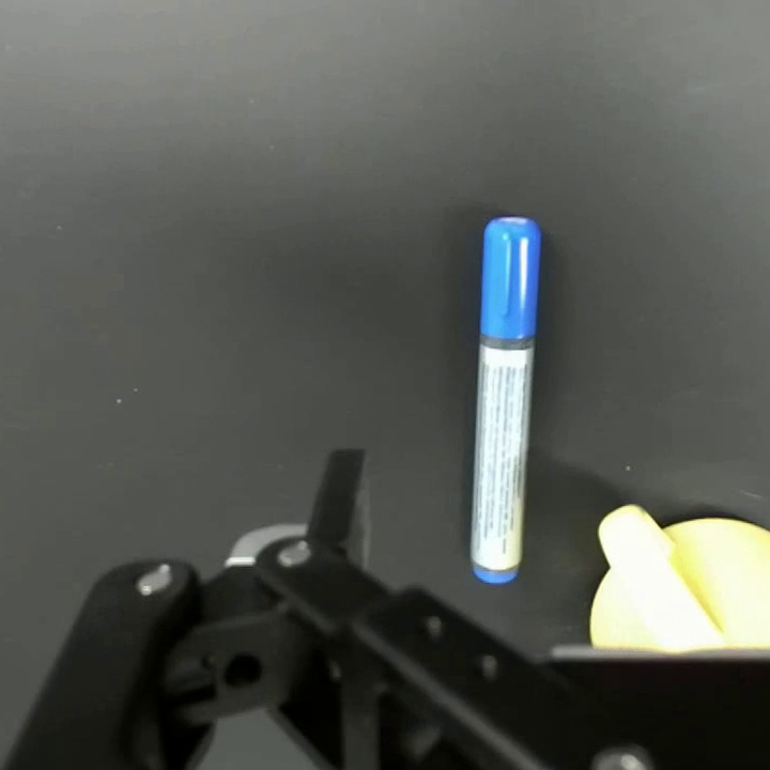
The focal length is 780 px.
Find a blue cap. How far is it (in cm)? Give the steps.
Pixel: (510, 233)
Endpoints: (506, 338), (513, 217)
Span in the image = sqrt((513 - 506)^2 + (338 - 217)^2) = 121 px
Real span: about 3.8 cm
Distance = focal length * real span / span in the image = 780 * 3.8 / 121 = 24.5 cm
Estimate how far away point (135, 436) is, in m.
0.280
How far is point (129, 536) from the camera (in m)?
0.294
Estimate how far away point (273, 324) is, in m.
0.265
